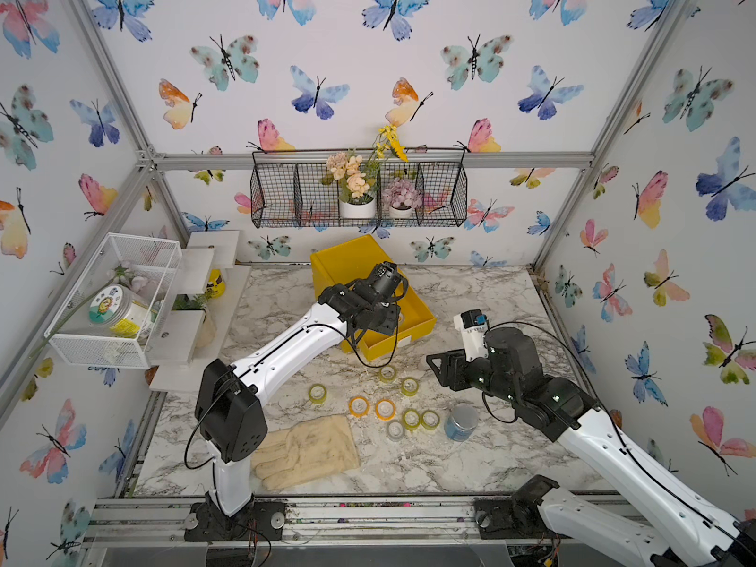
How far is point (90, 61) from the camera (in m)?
0.761
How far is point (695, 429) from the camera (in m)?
0.690
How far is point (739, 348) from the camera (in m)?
0.606
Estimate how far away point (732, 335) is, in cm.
62.1
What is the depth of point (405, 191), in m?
0.883
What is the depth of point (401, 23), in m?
0.748
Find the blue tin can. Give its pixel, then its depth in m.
(461, 421), 0.812 m
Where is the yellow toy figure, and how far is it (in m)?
(218, 287), 1.101 m
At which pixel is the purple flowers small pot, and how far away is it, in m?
(400, 196), 0.889 m
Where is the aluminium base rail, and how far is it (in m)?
(141, 520), 0.766 m
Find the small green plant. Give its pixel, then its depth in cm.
(182, 301), 98.8 cm
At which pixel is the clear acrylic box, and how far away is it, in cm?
(109, 316), 63.2 cm
